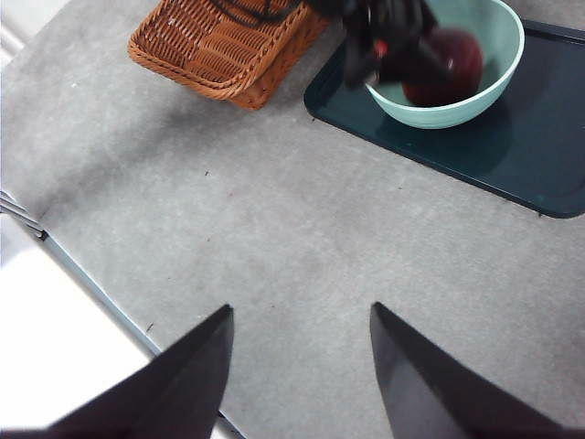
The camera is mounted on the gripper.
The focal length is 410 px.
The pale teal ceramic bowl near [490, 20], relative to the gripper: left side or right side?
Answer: Right
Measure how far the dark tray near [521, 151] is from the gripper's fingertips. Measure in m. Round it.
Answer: 0.27 m
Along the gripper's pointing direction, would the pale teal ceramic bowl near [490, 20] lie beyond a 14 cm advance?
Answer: Yep
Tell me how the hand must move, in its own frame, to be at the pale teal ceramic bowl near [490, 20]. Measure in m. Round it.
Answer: 0.15 m right, 0.10 m up, 0.26 m forward
